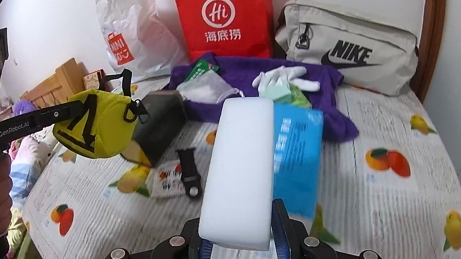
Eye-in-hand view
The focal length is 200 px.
<question>With respect to the camera, is the blue tissue pack moved farther or closer when it's brought to the white glove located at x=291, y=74?</question>
<answer>Farther</answer>
<question>which direction does the yellow pouch need to be dragged to reach the white glove, right or left?</question>
<answer>Right</answer>
<question>To reach where the yellow pouch sits, must the white foam block located at x=235, y=209 move closer to the camera or farther from the camera?</question>
<answer>Farther</answer>
<question>Should the yellow pouch go down or up in the frame in order to reach the white foam block located at x=235, y=209?</question>
<answer>Down</answer>
<question>Look at the blue tissue pack: is the yellow pouch to its left or its right in the photo?</question>
<answer>Left</answer>
<question>The yellow pouch is the target. Which way does the white foam block located at x=235, y=209 have to move in the image to reach it, right or left?</question>
<answer>Left</answer>
<question>Quick one: the white foam block located at x=235, y=209 wider than 0.01 m? Return a boolean.</question>
<answer>True</answer>
